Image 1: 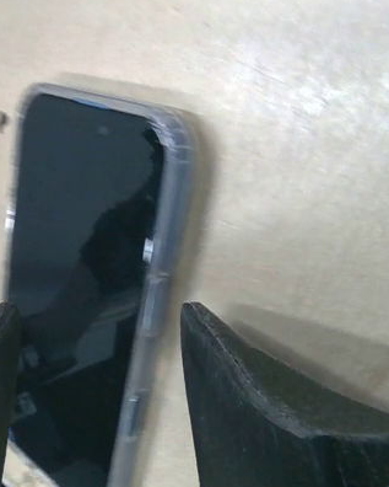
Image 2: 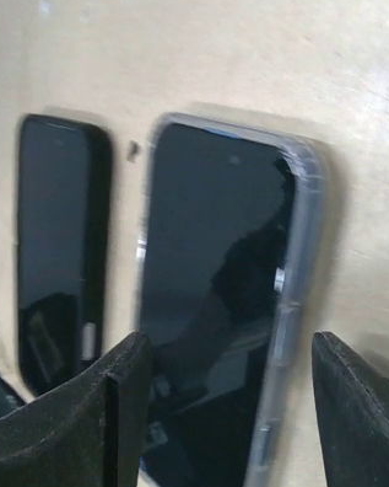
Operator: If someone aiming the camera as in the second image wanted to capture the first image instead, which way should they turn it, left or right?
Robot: right
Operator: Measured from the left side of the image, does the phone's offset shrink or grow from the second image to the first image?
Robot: shrink
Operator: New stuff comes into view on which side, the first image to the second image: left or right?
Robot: left
